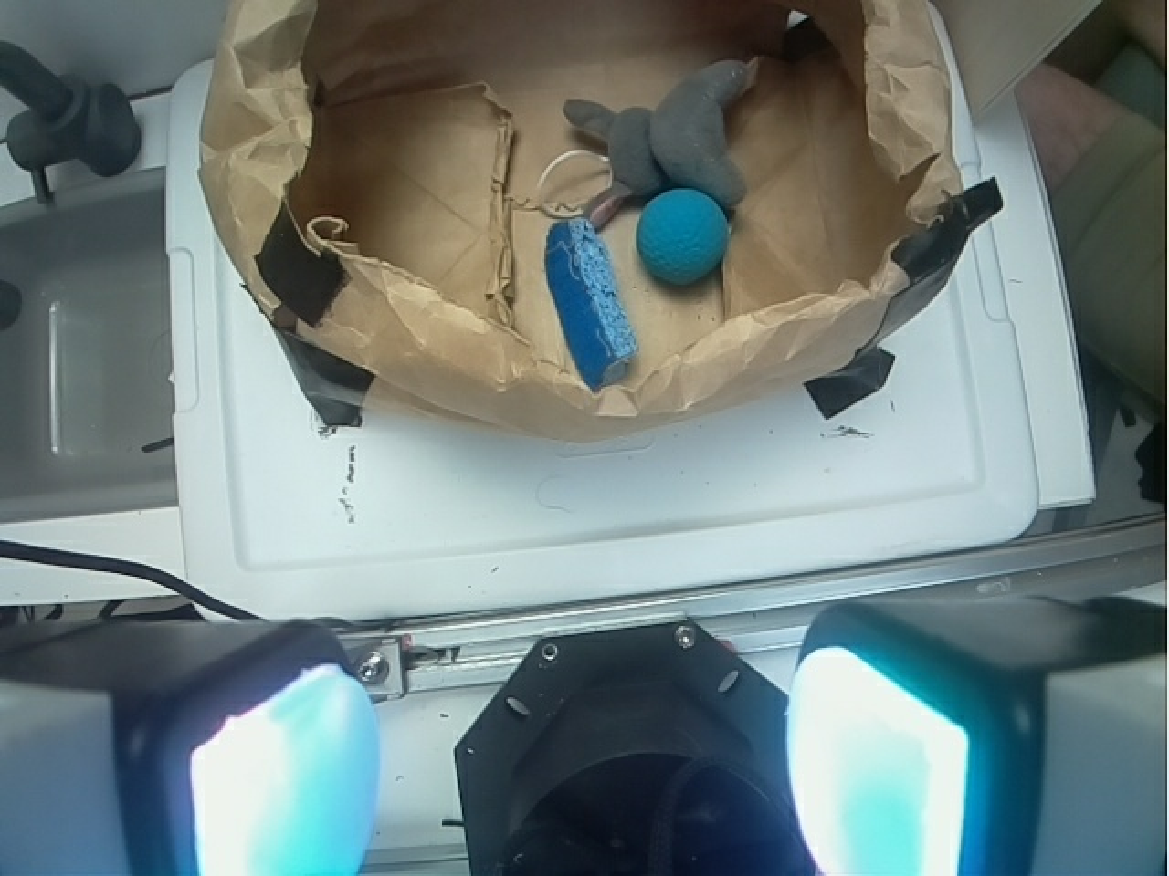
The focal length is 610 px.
> how wide the teal ball is, in millimetres? No need to be exact.
Best guess: 38 mm.
